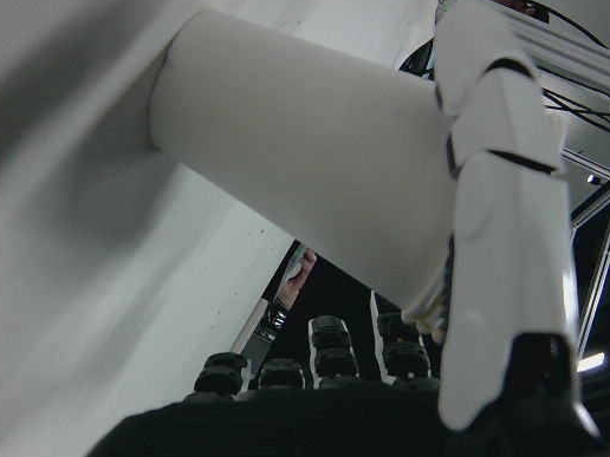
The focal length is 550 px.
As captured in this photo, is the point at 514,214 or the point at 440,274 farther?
the point at 440,274

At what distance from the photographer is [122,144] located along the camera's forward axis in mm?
173

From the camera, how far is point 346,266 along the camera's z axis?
15.4cm

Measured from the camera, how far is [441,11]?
0.81 m

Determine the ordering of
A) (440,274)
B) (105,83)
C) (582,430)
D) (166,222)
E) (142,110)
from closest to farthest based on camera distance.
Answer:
(582,430), (440,274), (105,83), (142,110), (166,222)

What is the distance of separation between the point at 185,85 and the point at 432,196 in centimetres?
8.6

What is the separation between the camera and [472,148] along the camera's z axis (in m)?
0.10

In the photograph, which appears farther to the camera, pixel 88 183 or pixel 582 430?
pixel 88 183

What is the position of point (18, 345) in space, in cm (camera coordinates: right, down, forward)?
(-9.1, 3.7, 17.0)

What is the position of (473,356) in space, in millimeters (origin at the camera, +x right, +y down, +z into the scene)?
(25, 19, 81)

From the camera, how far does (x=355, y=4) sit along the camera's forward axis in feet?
1.20

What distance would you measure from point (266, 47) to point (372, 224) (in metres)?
0.07

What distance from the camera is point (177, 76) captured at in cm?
16.8

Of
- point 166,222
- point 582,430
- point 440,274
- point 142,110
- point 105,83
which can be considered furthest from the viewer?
point 166,222

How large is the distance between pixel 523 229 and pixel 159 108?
128 mm

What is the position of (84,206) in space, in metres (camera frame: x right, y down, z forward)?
(-0.069, -0.007, 0.169)

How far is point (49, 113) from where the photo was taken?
134 mm

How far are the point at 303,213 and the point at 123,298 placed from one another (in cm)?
11.4

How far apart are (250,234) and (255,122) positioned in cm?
24.4

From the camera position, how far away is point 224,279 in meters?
0.39

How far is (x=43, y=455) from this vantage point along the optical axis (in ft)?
0.75

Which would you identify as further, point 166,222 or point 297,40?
point 166,222

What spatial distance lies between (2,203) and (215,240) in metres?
0.19
